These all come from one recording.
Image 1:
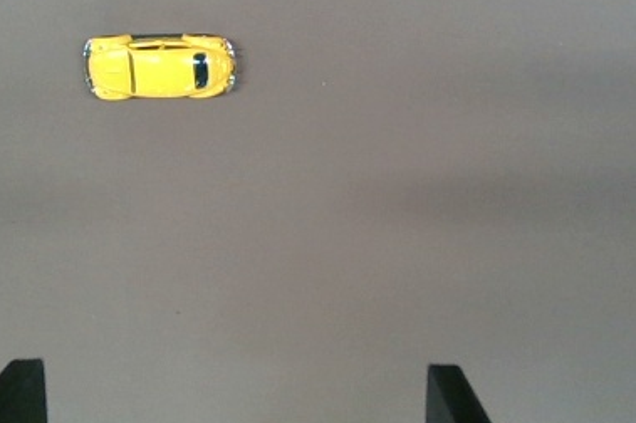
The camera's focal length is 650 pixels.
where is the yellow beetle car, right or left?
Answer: Left.
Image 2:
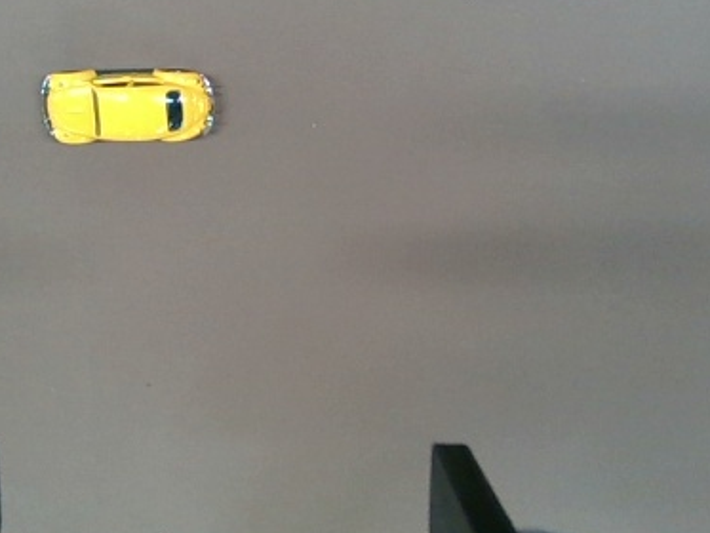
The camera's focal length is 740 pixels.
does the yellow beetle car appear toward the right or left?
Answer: Left.
